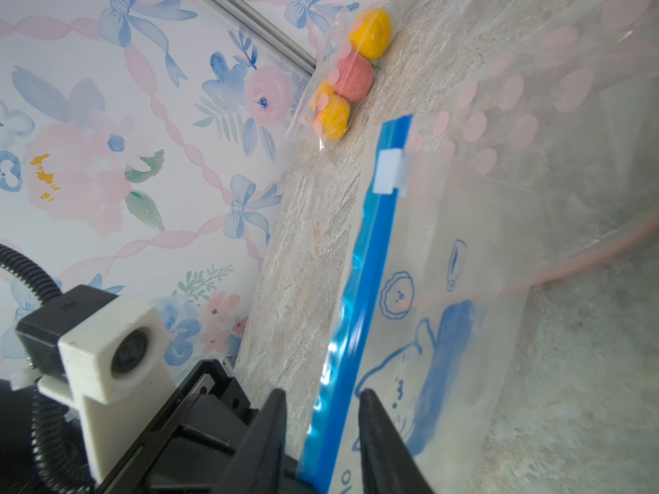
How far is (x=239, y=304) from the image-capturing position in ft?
2.257

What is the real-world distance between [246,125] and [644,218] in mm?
687

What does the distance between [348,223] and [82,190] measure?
49.1 centimetres

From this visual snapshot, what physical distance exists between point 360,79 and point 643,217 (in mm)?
389

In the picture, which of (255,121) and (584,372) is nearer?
(584,372)

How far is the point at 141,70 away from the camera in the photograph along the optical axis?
0.546 metres

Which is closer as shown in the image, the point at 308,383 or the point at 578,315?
the point at 578,315

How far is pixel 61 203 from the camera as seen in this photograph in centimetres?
48.3

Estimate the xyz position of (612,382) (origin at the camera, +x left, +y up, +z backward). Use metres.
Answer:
(-0.173, -0.077, -0.172)

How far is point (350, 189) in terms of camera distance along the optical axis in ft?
1.462

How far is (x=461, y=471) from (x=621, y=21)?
344 millimetres

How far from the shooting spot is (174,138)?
1.924ft

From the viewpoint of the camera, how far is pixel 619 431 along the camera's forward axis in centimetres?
16.5

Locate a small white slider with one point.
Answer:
(389, 173)

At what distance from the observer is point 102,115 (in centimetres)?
51.3

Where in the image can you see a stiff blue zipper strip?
[357, 300]

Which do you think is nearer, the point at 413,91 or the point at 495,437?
the point at 495,437

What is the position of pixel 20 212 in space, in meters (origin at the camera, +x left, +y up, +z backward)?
(0.515, 0.054, -0.452)

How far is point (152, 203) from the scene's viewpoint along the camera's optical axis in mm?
568
